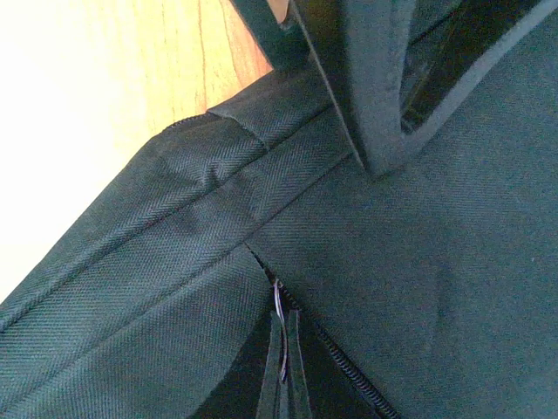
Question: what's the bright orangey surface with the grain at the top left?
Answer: a wood-look surface

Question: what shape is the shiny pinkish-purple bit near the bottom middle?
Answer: it's long and narrow with a slight curve.

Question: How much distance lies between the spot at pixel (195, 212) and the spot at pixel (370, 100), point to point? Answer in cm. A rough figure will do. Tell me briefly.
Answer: I get 5 centimeters.

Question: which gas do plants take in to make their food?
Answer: carbon dioxide

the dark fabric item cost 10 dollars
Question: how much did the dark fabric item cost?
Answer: 10 dollars

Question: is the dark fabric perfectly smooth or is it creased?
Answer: it's creased, with some folds along the seams.

